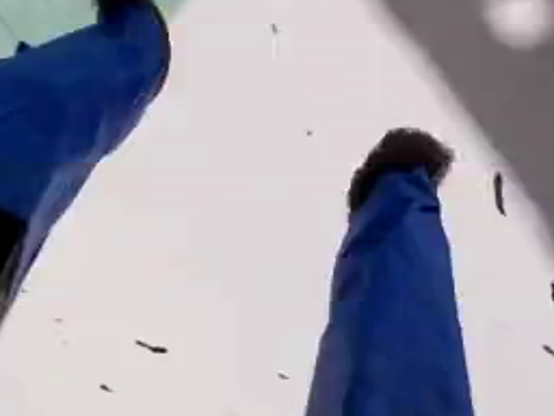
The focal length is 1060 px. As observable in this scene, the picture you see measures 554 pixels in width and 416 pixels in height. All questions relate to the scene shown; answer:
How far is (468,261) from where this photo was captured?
0.256 m

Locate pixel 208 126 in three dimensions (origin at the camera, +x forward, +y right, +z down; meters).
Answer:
(0.273, -0.017, -0.021)

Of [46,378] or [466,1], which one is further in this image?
[46,378]

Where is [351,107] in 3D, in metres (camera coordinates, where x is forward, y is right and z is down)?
(0.250, 0.018, -0.024)

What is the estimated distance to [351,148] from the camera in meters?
0.255

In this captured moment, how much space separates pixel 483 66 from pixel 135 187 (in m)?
0.111

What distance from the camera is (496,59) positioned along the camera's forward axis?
0.225m

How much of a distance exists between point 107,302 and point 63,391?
0.051 meters

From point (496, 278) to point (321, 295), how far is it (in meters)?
0.051

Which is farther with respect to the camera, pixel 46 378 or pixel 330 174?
pixel 46 378

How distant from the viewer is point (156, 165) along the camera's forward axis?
28.8cm

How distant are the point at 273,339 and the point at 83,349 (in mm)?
75

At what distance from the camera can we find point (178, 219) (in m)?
0.295

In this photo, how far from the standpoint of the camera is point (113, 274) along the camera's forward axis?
31.9 cm

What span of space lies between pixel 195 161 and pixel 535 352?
0.101 metres

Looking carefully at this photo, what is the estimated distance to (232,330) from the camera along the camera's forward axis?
308mm

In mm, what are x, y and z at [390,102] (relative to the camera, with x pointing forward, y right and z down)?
(244, 26, -24)

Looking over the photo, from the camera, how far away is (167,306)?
0.316 meters

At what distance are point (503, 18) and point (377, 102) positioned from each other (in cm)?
3.8

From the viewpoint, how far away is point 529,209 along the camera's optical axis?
0.241 m
